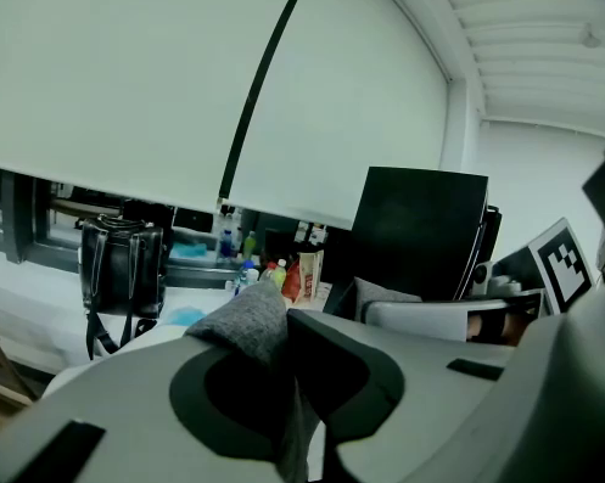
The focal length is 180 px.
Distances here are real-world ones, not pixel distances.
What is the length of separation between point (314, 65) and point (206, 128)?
20.18 inches

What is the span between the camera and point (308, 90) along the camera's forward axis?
575 mm

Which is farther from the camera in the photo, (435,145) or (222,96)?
(435,145)

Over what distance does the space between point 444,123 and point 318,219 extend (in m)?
1.740

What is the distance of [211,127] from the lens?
1.495ft

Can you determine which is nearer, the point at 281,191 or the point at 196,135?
the point at 196,135

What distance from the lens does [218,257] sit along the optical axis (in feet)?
3.191

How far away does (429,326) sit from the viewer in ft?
0.348

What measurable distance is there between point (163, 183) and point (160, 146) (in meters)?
0.110

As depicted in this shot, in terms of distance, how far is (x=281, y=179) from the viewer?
0.652 metres

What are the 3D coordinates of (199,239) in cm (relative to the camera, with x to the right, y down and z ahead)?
(-65.5, -0.5, 106.3)

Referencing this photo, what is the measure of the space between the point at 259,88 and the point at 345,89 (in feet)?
1.350

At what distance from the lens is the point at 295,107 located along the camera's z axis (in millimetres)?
575

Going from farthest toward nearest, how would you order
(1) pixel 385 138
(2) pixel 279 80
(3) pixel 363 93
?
(1) pixel 385 138
(3) pixel 363 93
(2) pixel 279 80

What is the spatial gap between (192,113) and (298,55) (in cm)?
47.1

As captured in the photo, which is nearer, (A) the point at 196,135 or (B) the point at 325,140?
(A) the point at 196,135

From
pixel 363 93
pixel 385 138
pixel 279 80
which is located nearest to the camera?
pixel 279 80

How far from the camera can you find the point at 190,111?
0.404m

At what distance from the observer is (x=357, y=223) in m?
0.584

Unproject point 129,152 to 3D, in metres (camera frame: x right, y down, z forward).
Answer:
(-0.486, -0.241, 0.352)

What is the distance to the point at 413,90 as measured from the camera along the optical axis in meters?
0.926

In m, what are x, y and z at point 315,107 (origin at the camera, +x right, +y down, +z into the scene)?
(0.063, -0.528, 0.618)

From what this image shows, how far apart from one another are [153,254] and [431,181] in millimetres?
776
